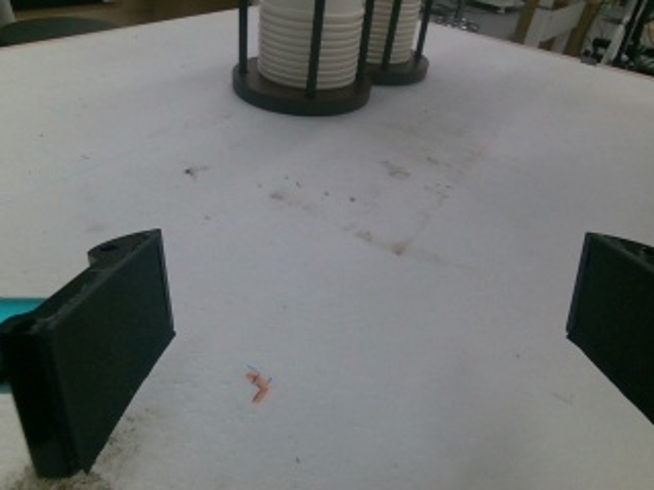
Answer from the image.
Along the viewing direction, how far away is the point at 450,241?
215 millimeters
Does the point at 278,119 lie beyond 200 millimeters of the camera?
yes
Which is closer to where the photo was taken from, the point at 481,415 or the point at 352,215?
the point at 481,415
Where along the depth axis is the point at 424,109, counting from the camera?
350 millimeters
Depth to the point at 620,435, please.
142 millimeters
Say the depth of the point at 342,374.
149 millimeters
